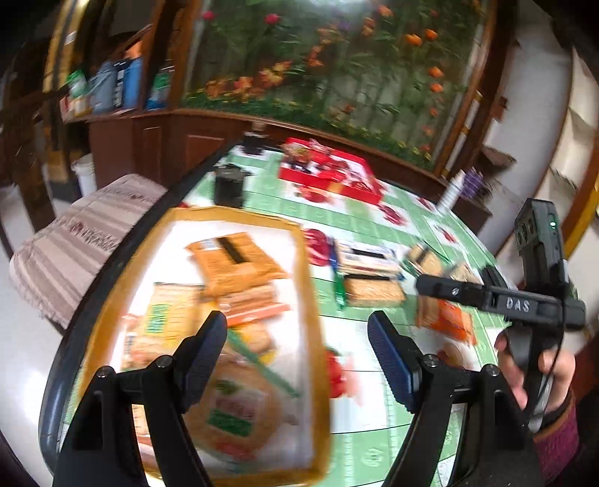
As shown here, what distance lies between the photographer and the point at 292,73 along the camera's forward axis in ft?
3.313

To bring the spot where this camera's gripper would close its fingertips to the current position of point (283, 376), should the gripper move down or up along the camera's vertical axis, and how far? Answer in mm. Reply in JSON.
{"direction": "down", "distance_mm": 80}

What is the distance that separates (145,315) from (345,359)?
19.9 centimetres

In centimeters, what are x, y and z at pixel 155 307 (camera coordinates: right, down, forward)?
(-12.0, 4.7, 16.4)

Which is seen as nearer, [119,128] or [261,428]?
[261,428]

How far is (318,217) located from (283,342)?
265mm

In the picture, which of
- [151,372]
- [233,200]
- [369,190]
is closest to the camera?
[151,372]

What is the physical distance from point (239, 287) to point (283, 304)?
0.149 feet

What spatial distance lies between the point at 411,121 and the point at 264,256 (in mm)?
1532

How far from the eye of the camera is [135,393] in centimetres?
5.5

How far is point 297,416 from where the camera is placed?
16.3cm

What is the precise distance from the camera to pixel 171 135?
1141mm

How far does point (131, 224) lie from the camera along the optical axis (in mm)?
546

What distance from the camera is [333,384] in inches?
7.79

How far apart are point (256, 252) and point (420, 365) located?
18.9cm

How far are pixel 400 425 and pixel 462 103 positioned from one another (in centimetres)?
180.9

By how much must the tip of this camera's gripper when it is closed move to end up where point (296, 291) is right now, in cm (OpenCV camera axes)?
(-0.1, 1.2, 13.6)

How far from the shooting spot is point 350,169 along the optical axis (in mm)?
638

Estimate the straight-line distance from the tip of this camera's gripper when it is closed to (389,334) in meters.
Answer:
0.056

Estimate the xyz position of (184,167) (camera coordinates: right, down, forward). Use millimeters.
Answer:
(-736, -549, 1291)

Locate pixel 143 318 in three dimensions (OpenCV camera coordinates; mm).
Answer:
(-126, 54, 151)

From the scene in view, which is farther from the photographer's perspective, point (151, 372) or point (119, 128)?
point (119, 128)

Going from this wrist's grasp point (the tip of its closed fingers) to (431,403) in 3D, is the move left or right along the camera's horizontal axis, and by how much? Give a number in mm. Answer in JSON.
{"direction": "right", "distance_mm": 41}

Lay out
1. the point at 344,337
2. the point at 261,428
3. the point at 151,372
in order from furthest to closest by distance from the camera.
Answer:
the point at 344,337
the point at 261,428
the point at 151,372

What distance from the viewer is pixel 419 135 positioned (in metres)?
1.265

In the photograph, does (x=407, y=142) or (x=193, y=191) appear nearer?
(x=193, y=191)

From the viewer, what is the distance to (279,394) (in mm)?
164
